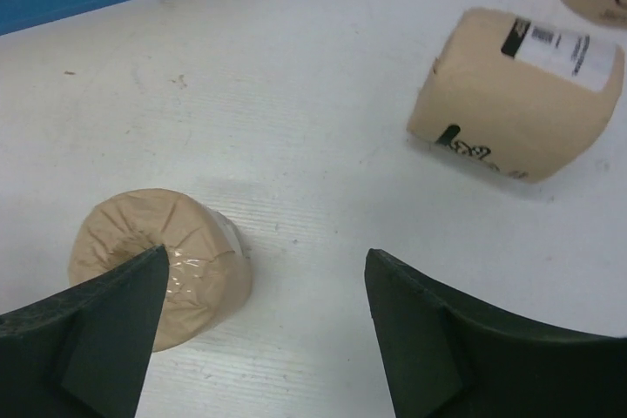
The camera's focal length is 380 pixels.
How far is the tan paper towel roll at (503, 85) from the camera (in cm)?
24.3
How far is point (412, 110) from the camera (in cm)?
35.7
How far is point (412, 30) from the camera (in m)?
0.371
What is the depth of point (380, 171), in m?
0.350
